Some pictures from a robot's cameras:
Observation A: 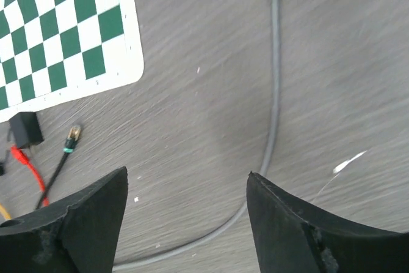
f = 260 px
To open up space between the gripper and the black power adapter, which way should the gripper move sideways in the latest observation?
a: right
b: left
a
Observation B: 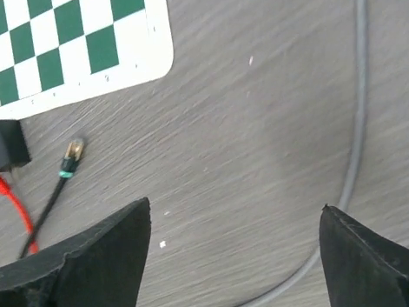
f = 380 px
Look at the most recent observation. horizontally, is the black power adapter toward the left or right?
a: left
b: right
a
